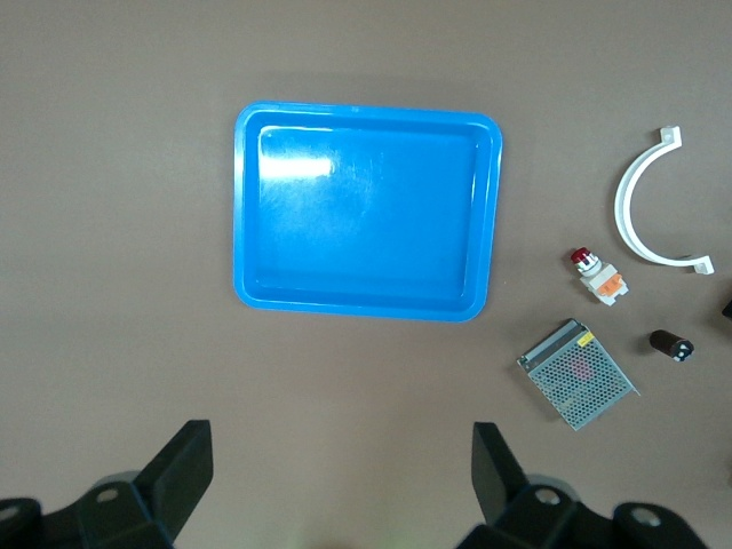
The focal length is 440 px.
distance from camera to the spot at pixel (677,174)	58 cm.
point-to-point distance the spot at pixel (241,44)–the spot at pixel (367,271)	33 cm.
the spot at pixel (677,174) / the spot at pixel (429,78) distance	35 cm.
